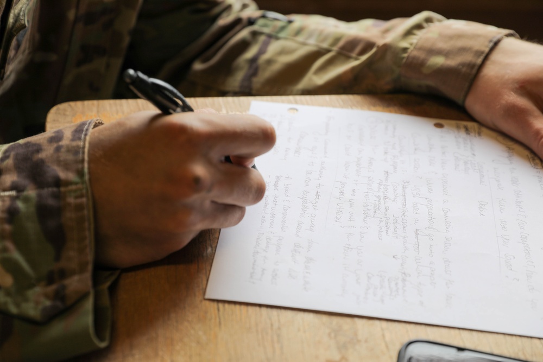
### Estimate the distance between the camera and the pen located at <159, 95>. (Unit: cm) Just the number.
49.1

